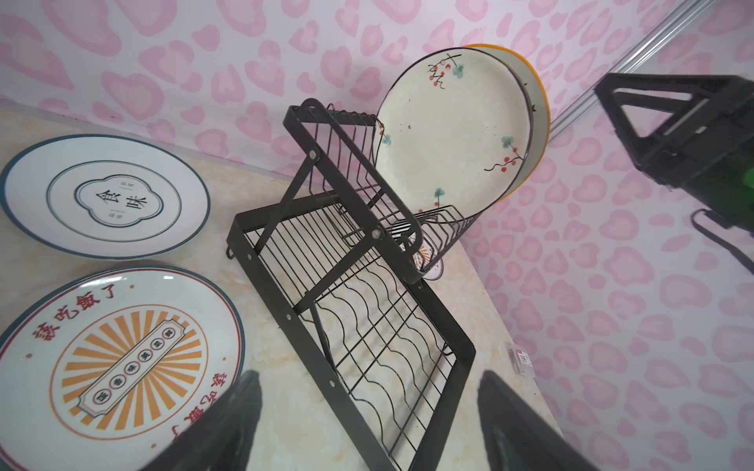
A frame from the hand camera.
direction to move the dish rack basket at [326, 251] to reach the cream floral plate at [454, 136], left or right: right
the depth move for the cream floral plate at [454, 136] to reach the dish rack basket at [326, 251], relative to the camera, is farther
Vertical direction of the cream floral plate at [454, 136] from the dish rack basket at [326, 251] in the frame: up
